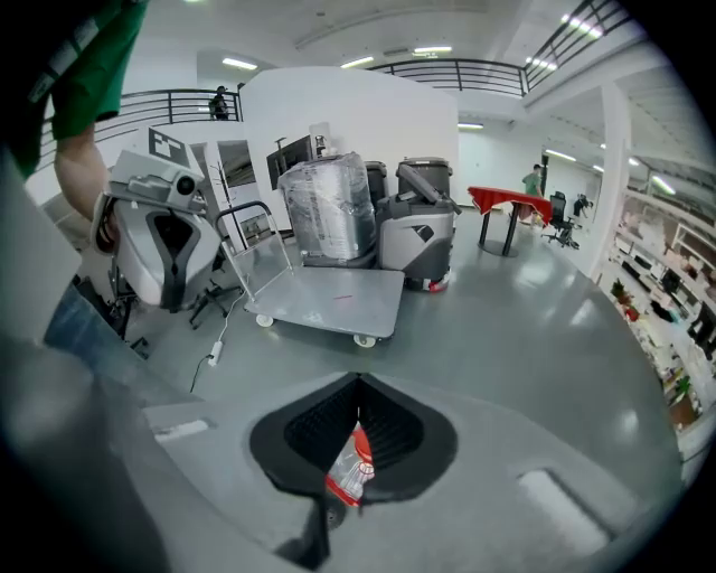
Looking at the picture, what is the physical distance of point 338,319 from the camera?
929mm

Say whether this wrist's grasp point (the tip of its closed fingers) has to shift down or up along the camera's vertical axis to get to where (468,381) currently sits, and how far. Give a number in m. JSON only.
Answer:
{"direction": "down", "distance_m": 0.409}

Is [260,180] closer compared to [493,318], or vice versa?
[493,318]

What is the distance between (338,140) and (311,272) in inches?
93.54

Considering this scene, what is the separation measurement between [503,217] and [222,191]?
6.190 metres

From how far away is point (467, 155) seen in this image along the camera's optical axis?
3.417m

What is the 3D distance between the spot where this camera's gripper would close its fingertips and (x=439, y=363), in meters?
0.907

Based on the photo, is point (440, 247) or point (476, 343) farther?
point (440, 247)

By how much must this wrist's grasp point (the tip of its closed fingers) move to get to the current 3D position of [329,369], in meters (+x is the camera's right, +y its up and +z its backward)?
(-0.164, -0.385, -0.765)

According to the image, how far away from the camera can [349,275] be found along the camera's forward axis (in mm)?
1311

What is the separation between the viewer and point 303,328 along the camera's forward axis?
1145mm

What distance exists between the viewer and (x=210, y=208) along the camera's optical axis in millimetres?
6158

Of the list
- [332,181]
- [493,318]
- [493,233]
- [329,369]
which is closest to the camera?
[329,369]

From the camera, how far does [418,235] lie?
108.6 centimetres

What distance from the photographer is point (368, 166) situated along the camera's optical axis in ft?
5.439

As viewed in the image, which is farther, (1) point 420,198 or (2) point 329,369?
(1) point 420,198

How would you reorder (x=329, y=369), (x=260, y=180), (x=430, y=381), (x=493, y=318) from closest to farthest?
(x=430, y=381)
(x=329, y=369)
(x=493, y=318)
(x=260, y=180)

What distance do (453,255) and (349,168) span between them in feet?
4.831

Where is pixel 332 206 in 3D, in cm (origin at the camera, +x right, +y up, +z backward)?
(-21.7, 65.5, -123.6)

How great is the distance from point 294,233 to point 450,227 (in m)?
1.330

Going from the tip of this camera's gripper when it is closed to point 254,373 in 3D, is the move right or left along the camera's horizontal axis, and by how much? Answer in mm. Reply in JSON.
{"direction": "left", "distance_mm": 638}

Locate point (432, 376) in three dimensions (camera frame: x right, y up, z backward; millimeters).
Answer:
(366, -442, -773)

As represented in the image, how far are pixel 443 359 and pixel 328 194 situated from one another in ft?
4.519

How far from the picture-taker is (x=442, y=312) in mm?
1130

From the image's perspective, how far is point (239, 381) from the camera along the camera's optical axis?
2.712ft

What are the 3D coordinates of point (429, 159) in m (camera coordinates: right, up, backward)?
(0.693, 1.325, -1.397)

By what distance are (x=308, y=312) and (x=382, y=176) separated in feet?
5.710
